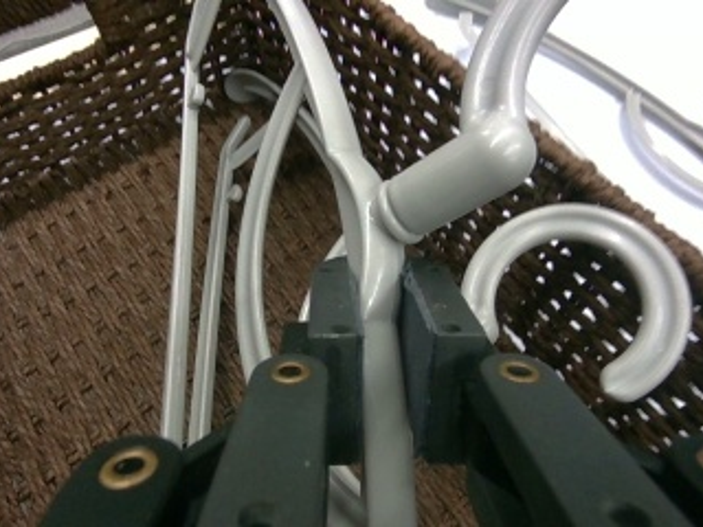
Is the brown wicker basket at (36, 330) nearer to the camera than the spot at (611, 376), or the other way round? The spot at (611, 376).
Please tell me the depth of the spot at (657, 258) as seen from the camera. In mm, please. 140 millimetres.
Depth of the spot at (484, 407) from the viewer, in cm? 7.0 centimetres.
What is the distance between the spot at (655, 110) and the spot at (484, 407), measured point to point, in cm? 35.8 centimetres.
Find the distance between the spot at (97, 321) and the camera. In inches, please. 9.4 inches.
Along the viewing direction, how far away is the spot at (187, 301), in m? 0.239 metres.
